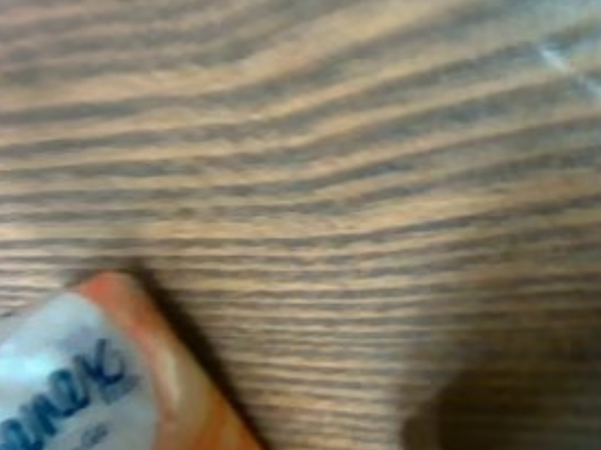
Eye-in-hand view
What's the depth of the spot at pixel (245, 95) in this frame? Round it.
Answer: around 8 cm
which is nearer, the spot at pixel (283, 405) or the spot at pixel (573, 379)
Answer: the spot at pixel (573, 379)
what depth is the spot at pixel (123, 223) at
Round it.
Answer: around 11 cm
How far apart, point to point, are the spot at pixel (123, 223) and the spot at pixel (167, 440)? Round it.
Answer: around 3 cm
How far away does the spot at pixel (427, 27) sit from the point where this was shot? Round it.
Answer: around 7 cm
Work out how far the spot at pixel (186, 108) is from the camera's viewpoint. Round it.
Answer: around 9 cm
quick q: the spot at pixel (167, 440) under 20 cm from the cam? (yes/no)
Answer: yes
